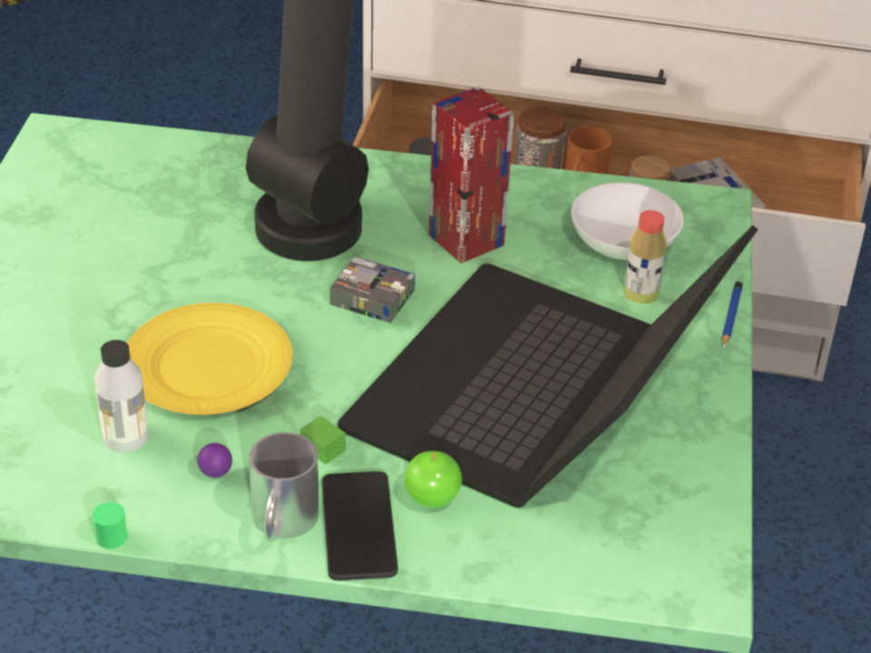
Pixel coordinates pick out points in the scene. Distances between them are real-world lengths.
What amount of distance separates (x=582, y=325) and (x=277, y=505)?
47.8cm

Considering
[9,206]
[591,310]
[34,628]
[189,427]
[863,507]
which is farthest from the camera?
[863,507]

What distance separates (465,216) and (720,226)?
0.354 meters

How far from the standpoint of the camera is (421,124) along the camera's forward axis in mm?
2959

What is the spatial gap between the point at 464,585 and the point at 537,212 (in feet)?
2.120

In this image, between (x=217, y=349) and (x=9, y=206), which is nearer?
(x=217, y=349)

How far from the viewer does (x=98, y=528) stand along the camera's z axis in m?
1.699

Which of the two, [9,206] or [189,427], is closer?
[189,427]

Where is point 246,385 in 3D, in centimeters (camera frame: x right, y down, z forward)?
(-21.5, 6.7, 190.1)

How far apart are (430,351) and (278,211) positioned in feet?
0.983

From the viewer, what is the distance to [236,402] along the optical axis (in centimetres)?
186.9

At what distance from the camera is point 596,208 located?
85.04 inches

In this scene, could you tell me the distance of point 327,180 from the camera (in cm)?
202.3

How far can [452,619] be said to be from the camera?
2.571 meters

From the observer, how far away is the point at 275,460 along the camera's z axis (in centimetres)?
175.2

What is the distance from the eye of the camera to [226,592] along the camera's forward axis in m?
2.599

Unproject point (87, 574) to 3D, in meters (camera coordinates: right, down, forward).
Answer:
(-0.543, 0.387, 2.618)
